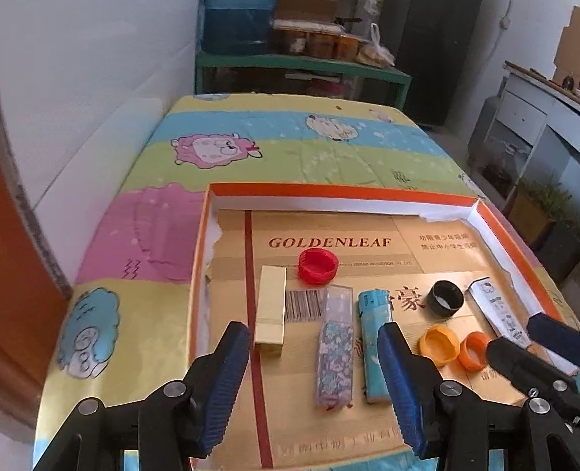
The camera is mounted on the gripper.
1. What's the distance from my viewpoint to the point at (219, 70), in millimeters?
1638 mm.
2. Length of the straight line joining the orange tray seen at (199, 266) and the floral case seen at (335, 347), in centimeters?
10.5 cm.
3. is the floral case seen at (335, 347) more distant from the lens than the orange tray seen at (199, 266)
No.
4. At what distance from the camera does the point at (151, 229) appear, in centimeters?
26.6 cm.
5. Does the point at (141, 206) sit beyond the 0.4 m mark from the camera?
No.
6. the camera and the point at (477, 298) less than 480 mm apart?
Yes.
